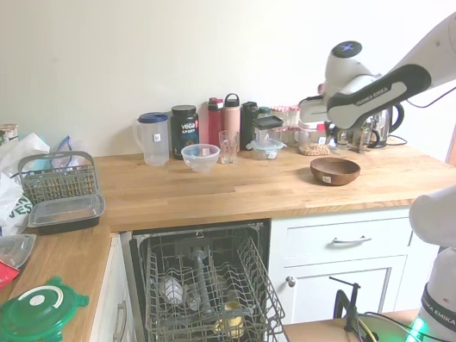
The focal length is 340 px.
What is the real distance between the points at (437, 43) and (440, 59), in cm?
2.7
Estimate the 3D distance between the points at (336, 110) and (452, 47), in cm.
24.9
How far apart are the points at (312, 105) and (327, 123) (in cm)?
10.7
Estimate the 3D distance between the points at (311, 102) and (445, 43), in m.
0.396
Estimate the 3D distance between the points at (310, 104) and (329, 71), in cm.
14.0
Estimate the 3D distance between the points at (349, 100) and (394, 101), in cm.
9.5
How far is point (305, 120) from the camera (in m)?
1.011
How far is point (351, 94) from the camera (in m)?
0.767
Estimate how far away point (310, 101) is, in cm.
96.3
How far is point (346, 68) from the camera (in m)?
0.808
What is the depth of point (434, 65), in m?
0.602
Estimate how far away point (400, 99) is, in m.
0.670
